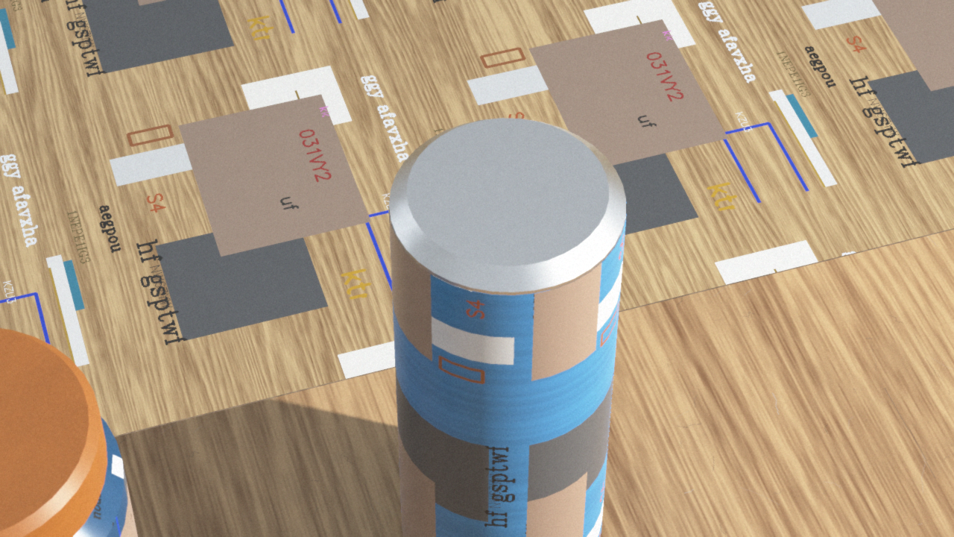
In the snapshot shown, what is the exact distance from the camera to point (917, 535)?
1.920 ft

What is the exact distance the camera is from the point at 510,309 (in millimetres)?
474

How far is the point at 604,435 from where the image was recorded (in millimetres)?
537

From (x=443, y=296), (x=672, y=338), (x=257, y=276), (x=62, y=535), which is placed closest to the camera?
(x=62, y=535)

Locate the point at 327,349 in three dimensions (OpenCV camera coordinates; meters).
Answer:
(-0.104, 0.056, 1.517)

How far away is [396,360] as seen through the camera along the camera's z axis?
52.2 centimetres

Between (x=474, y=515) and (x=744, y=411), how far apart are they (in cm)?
11.0

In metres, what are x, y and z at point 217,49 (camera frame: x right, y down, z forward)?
(-0.204, -0.172, 1.716)

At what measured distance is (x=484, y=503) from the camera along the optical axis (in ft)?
1.740

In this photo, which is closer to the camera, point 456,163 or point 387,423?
point 456,163

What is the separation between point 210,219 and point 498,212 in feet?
3.723

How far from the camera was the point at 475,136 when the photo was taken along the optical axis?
1.626 ft

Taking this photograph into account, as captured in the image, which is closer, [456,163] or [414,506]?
[456,163]

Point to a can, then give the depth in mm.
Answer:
[504,330], 480 mm

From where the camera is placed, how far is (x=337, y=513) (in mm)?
590

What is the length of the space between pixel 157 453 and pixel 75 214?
3.354 ft

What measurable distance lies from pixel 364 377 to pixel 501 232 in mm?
154

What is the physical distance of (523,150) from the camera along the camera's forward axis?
1.617 ft
